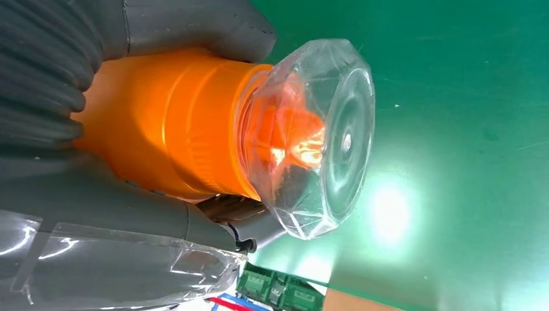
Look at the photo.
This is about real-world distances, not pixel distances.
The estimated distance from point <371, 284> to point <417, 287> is 3 in.
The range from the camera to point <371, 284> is 20 in.
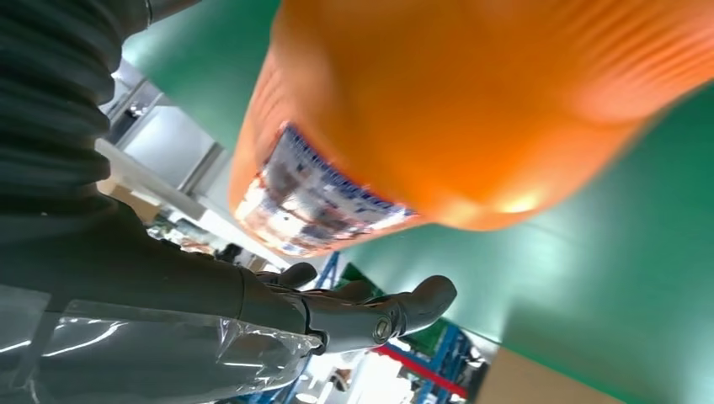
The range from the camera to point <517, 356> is 23 in.
